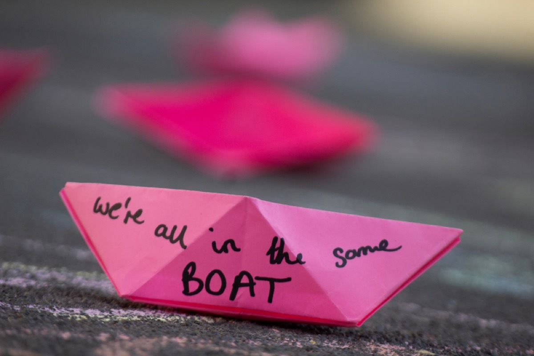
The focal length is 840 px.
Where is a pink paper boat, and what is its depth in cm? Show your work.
Location: (249, 253)
Opposite edges: (82, 233), (422, 272)
Apparent span = √((422 − 82)² + (272 − 233)²) = 342 px
True span ≈ 16.2 cm
Distance = focal length × true span ÷ apparent span = 840 × 16.2 ÷ 342 = 39.8 cm
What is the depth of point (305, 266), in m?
0.393
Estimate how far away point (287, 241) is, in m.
0.391
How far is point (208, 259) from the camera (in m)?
0.397
